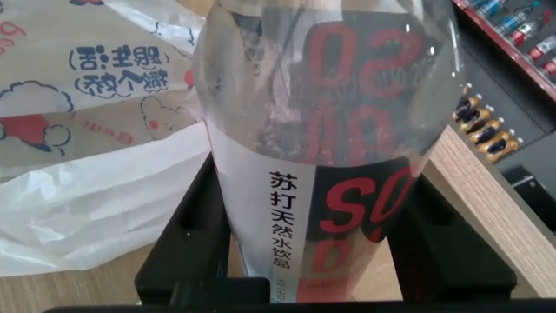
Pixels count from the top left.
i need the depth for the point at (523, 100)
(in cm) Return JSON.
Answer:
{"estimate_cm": 155.8}
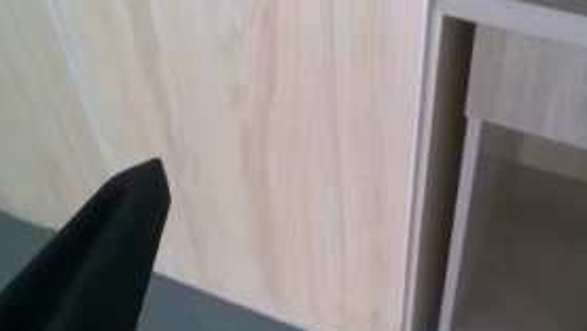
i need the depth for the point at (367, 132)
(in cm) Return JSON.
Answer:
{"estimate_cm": 69.8}
